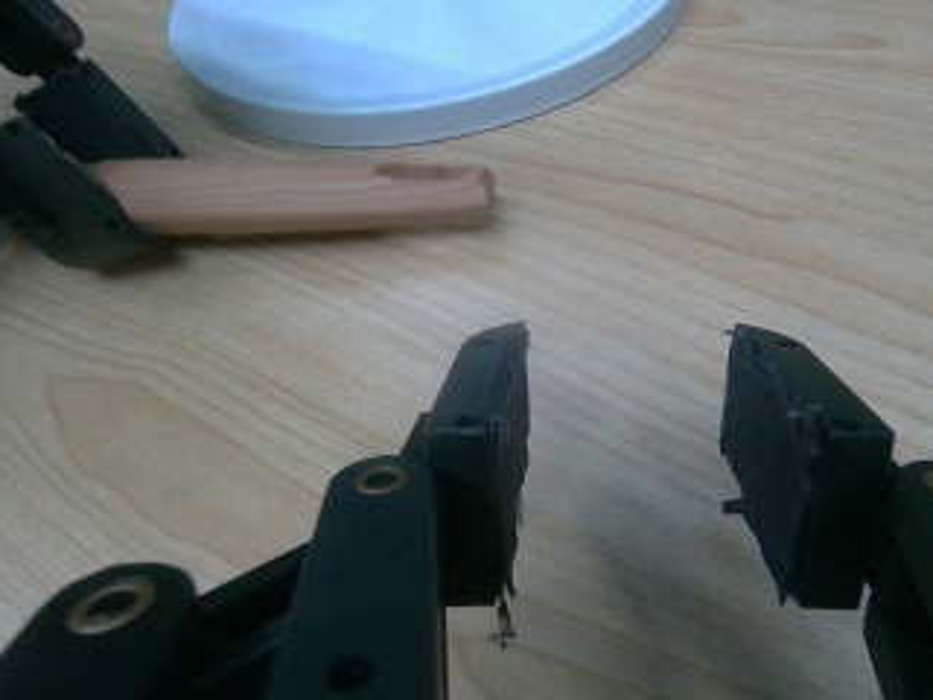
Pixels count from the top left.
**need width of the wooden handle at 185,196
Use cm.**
1.9 centimetres

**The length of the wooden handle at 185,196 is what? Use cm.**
close to 10.0 centimetres

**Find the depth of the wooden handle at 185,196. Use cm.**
The wooden handle at 185,196 sits about 16.8 centimetres away.

